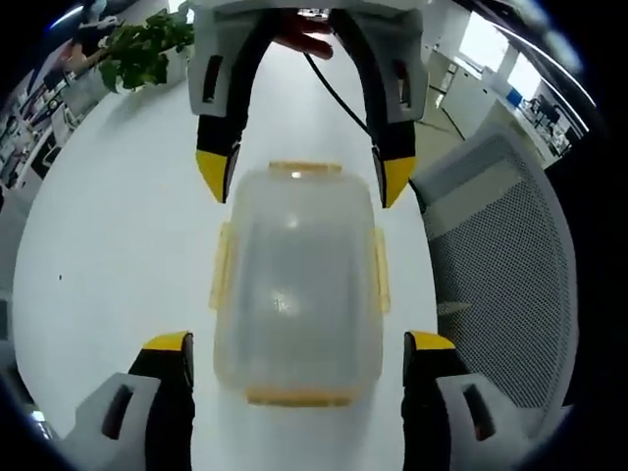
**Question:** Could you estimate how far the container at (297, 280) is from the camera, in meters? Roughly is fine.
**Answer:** 0.20m

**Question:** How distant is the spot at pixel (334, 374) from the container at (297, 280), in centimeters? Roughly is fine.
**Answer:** 10cm

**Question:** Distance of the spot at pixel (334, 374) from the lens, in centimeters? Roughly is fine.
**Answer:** 17cm

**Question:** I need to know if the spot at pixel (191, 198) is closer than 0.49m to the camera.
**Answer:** Yep

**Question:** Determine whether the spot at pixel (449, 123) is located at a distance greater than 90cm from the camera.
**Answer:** Yep

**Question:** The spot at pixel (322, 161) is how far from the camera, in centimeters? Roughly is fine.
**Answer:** 27cm

